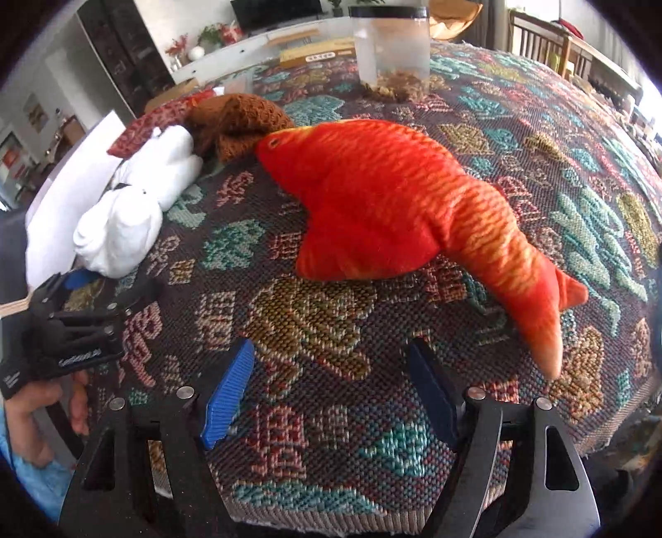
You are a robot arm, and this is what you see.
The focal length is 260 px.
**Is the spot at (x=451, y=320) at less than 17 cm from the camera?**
yes

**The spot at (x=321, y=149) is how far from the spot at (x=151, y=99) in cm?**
368 cm

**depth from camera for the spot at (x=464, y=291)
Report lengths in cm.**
13 cm

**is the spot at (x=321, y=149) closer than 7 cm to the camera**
no

